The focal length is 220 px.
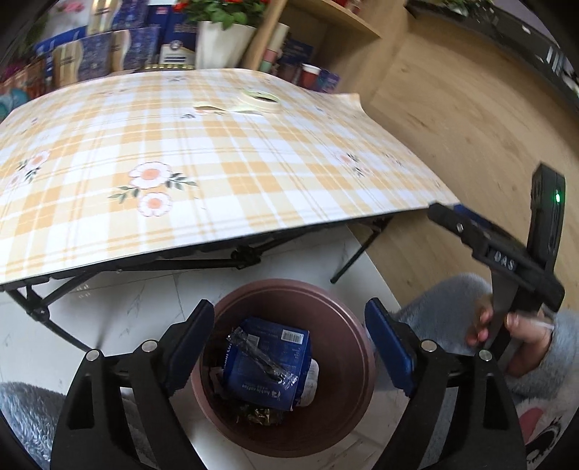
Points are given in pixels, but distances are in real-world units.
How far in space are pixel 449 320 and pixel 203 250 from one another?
319 mm

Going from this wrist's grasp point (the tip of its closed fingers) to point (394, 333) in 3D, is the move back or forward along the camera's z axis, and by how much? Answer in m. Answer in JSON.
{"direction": "back", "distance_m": 0.052}

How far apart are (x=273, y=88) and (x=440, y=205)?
0.521m

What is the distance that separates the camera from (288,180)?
8.67 inches

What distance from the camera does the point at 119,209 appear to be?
0.129 meters

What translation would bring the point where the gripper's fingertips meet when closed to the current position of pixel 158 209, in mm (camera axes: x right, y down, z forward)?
(-94, -58, 12)

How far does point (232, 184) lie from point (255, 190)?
0.069 feet

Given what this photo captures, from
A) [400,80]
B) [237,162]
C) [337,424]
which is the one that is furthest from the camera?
[400,80]

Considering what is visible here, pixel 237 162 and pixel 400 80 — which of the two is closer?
pixel 237 162

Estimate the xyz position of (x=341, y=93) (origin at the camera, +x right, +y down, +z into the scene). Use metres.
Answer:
(0.221, -0.601, 0.751)

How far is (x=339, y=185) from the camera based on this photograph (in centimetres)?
25.5

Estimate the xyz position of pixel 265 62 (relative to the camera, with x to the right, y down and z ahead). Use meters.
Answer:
(-0.071, -0.562, 0.537)

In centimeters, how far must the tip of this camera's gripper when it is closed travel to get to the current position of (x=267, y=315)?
26.6

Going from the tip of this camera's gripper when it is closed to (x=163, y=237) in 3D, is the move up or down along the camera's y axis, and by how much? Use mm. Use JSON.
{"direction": "up", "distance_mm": 37}

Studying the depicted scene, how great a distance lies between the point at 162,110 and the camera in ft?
0.778

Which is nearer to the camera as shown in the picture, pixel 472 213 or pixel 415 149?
pixel 472 213

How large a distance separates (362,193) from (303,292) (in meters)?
0.171

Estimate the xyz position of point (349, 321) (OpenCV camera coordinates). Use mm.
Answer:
(96, 127, 325)

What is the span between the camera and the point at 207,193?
0.557 ft

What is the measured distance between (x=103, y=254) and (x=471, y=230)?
0.260 meters

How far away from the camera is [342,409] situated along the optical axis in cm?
26.4

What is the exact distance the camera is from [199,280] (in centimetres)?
62.6

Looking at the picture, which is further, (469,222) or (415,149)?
(415,149)

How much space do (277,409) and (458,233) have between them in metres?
0.353

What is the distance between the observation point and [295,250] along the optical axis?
83.2 centimetres

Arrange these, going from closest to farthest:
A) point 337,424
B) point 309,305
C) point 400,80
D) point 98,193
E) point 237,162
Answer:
point 98,193, point 237,162, point 337,424, point 309,305, point 400,80

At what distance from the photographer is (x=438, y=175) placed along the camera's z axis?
24.47 inches
